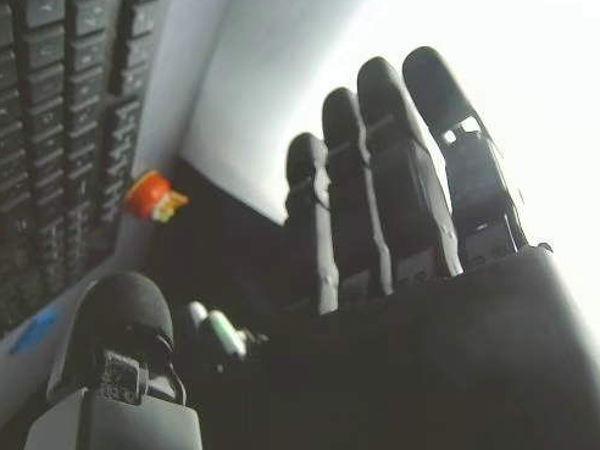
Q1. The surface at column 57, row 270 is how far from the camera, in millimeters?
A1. Its depth is about 327 mm.

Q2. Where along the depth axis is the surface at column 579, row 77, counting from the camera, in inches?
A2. Approximately 12.7 in.

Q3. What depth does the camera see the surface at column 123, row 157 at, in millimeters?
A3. The surface at column 123, row 157 sits about 273 mm away.

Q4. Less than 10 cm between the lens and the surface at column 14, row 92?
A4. no

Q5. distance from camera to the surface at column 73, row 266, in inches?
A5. That's 13.7 in.

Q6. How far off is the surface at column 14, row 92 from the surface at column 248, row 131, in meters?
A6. Looks like 0.313 m.

